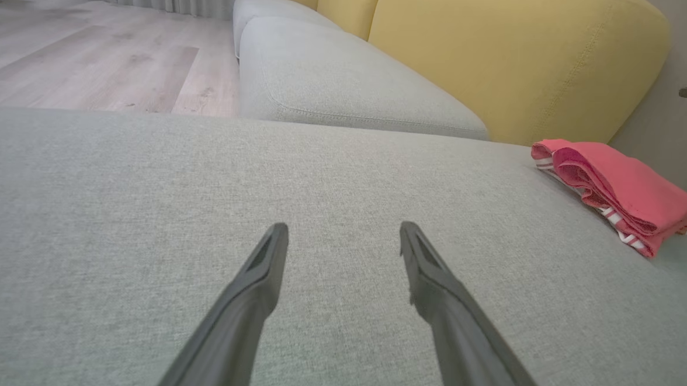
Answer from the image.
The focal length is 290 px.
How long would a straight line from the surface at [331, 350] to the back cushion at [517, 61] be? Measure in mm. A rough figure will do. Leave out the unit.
798

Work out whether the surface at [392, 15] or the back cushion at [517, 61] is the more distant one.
surface at [392, 15]

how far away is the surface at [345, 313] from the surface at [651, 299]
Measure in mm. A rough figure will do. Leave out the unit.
269

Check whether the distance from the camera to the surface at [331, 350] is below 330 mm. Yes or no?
yes

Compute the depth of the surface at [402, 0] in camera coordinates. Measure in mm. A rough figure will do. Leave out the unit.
1197

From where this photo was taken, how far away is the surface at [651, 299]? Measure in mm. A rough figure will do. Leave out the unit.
223

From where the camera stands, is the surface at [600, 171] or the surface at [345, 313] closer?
surface at [345, 313]

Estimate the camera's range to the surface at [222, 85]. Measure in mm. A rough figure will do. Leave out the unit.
1453

